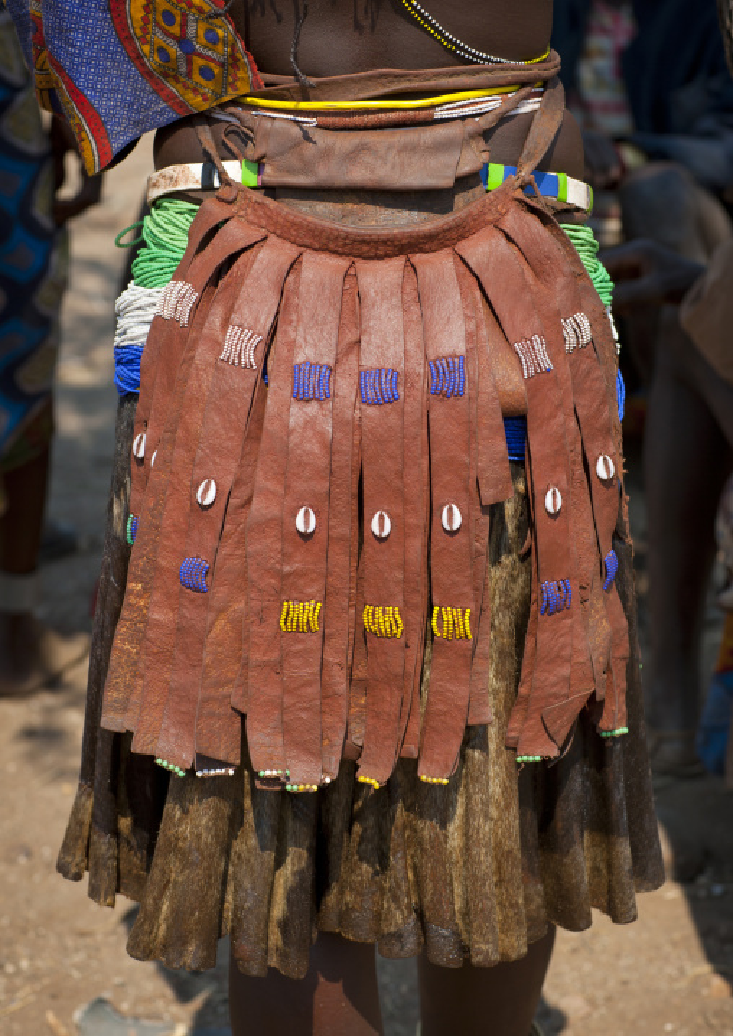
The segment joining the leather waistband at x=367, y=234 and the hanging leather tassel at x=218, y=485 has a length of 22cm.
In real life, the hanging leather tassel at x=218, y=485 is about 39cm long.
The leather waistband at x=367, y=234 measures 2cm across.
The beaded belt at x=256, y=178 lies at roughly 123cm from the camera.
